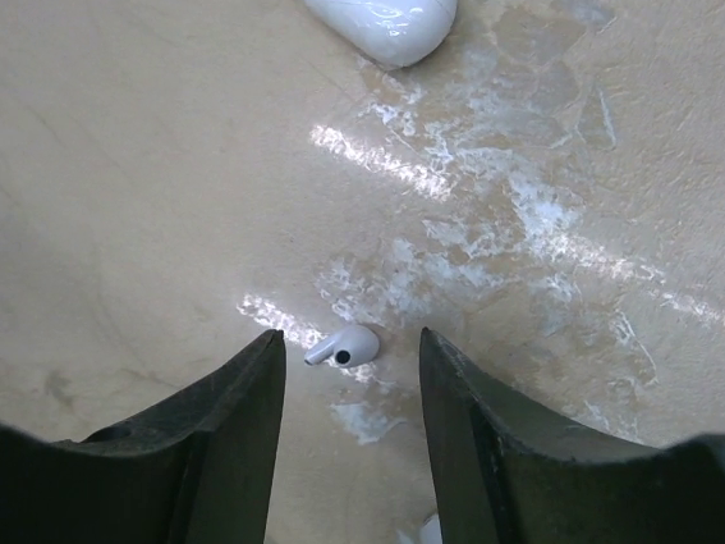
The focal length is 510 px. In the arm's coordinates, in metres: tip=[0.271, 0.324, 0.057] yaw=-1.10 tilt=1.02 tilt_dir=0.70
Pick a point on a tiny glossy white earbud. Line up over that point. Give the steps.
Tiny glossy white earbud: pixel (345, 346)
Spot straight below the gripper: (393, 339)
Offset right in the image ≈ -0.015 m
Offset up in the image ≈ -0.003 m
Image right, in the arm's axes = (cos(yaw), sin(yaw)) = (cos(-1.10), sin(-1.10)) = (0.454, -0.891)
Image up, in the arm's axes = (-sin(yaw), cos(yaw)) = (0.891, 0.454)
Move = offset right * image right + offset up * image up = -0.015 * (0.454, -0.891) + (-0.003) * (0.891, 0.454) = (-0.009, 0.012) m
New position = tip + move = (0.271, 0.324) + (-0.009, 0.012) = (0.262, 0.336) m
Distance to move = sqrt((-0.009)^2 + 0.012^2) = 0.015 m
Lined up already (within 0.02 m)? 0.015 < 0.02, so yes
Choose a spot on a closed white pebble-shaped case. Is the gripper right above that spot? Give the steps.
Closed white pebble-shaped case: pixel (379, 12)
Spot straight below the gripper: (393, 339)
Offset right in the image ≈ 0.005 m, ignoring height (the point only appears left of the landing spot because of the viewpoint)
Offset up in the image ≈ 0.113 m
Image right, in the arm's axes = (cos(yaw), sin(yaw)) = (cos(-1.10), sin(-1.10)) = (0.454, -0.891)
Image up, in the arm's axes = (-sin(yaw), cos(yaw)) = (0.891, 0.454)
Move = offset right * image right + offset up * image up = 0.005 * (0.454, -0.891) + 0.113 * (0.891, 0.454) = (0.103, 0.047) m
New position = tip + move = (0.271, 0.324) + (0.103, 0.047) = (0.374, 0.371) m
Distance to move = sqrt(0.103^2 + 0.047^2) = 0.113 m
Lined up (within 0.02 m)? 0.113 >= 0.02, so no
